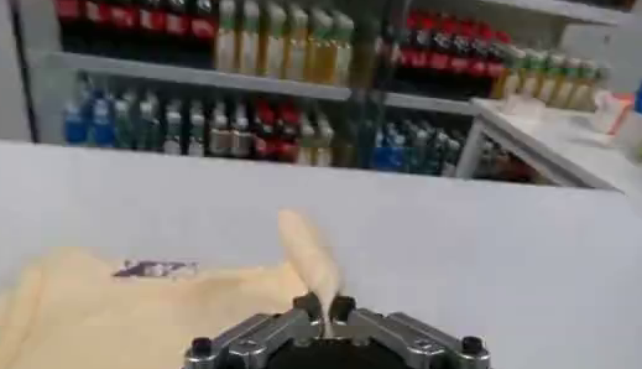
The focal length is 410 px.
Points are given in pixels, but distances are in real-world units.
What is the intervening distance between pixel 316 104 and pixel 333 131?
0.512 feet

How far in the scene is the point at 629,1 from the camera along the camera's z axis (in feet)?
4.866

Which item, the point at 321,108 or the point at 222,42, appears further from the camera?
the point at 321,108

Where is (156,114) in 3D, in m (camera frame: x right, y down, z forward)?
(-0.513, -0.217, 1.252)

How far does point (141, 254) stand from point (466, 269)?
334 mm

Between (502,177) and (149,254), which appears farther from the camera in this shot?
(502,177)

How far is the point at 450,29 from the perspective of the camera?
137.9 centimetres

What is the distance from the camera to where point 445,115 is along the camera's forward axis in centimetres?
162.3

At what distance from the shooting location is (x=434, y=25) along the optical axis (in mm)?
1349

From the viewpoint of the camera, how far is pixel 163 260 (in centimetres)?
36.3

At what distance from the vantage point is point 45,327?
0.863 feet

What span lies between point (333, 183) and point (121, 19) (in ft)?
2.976

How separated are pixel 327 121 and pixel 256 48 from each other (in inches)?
14.42

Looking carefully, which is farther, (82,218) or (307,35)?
(307,35)

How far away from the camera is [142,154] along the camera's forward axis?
1.734ft

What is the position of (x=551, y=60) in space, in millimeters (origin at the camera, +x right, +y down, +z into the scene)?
(788, -426, 1459)

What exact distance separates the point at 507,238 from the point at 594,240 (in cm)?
14.1

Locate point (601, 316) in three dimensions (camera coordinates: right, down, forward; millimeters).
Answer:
(285, 134, 422)

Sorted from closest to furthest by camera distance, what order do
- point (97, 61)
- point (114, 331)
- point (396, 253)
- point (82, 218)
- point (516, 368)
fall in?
point (114, 331) < point (516, 368) < point (82, 218) < point (396, 253) < point (97, 61)

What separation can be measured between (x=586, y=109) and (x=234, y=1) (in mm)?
1311

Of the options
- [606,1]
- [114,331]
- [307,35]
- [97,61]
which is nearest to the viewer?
[114,331]

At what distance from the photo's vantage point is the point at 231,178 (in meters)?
0.521

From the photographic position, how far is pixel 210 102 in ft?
4.685
